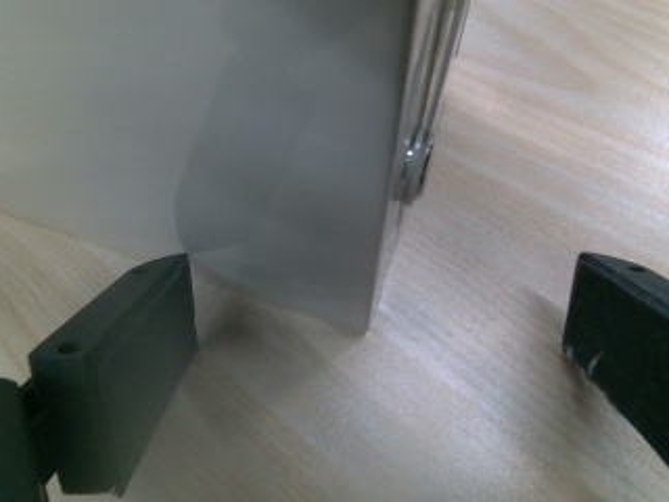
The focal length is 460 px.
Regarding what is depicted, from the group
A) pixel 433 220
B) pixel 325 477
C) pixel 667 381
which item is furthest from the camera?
pixel 433 220

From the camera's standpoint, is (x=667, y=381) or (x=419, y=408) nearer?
(x=667, y=381)

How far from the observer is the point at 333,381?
0.328 ft

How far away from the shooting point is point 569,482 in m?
0.090

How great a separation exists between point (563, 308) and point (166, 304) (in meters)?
0.088

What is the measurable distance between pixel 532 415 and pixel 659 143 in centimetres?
9.1

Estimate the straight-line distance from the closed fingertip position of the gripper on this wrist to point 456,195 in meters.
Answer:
0.033

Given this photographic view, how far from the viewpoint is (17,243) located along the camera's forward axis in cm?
11.7

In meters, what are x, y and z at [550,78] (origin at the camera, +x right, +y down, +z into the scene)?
(0.069, -0.055, 0.143)

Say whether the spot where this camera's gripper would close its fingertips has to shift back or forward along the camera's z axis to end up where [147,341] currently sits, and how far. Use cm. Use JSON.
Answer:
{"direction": "back", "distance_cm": 4.1}

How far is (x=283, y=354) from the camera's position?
0.103 meters

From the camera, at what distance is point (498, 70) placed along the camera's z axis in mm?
145

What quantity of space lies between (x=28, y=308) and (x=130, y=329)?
6.1 cm

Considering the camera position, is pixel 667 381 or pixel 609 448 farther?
pixel 609 448

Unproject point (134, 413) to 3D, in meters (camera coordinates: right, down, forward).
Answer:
(-0.030, 0.024, 0.068)

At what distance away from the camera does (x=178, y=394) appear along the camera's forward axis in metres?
0.099

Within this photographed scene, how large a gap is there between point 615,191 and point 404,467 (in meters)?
0.092

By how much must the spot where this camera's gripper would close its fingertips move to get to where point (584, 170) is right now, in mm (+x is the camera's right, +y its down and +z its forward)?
(60, -29, 14)

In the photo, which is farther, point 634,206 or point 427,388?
point 634,206

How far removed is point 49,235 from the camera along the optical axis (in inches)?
4.66

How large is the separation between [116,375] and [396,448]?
0.189 ft

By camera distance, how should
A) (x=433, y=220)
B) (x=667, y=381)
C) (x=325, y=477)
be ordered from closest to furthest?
(x=667, y=381) < (x=325, y=477) < (x=433, y=220)

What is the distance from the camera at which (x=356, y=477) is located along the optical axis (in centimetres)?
9.1

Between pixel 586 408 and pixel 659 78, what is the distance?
0.112 m

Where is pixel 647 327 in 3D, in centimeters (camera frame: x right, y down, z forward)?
(4.8, 1.2, 6.9)

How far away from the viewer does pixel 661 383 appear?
2.63 inches

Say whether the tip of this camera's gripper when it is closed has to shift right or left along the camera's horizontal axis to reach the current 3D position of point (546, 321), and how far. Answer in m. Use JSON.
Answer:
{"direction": "right", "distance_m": 0.040}
